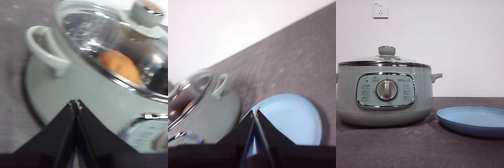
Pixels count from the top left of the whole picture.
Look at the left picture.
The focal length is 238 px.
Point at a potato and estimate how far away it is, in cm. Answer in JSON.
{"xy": [119, 66], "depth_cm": 35.2}
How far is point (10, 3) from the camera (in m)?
0.592
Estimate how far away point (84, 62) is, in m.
0.254
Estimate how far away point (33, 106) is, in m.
0.325
